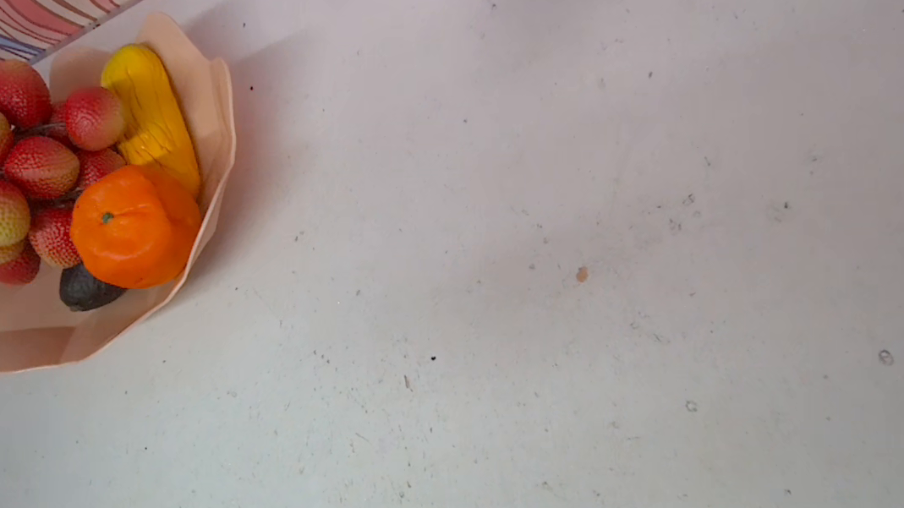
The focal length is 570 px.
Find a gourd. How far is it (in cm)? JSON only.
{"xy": [154, 113], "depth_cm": 41.8}
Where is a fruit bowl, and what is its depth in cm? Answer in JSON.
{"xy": [46, 350], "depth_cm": 38.2}
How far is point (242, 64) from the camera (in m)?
0.47
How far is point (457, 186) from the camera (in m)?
0.35
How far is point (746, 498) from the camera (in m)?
0.25
